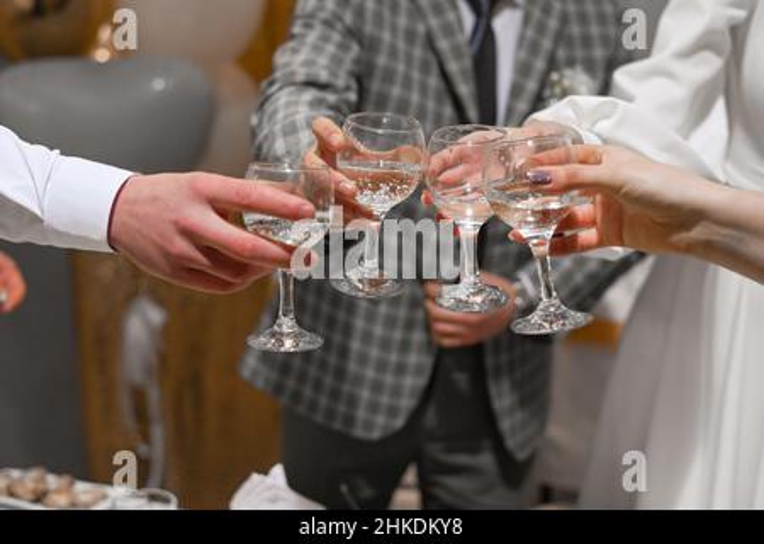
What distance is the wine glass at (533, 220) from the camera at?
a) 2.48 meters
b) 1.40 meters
b

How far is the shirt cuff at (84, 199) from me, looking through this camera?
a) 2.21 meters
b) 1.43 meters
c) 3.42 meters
b

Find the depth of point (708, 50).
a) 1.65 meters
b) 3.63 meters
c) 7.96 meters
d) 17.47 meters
a

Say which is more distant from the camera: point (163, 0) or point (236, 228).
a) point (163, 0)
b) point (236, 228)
a

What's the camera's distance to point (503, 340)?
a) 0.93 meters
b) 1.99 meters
b

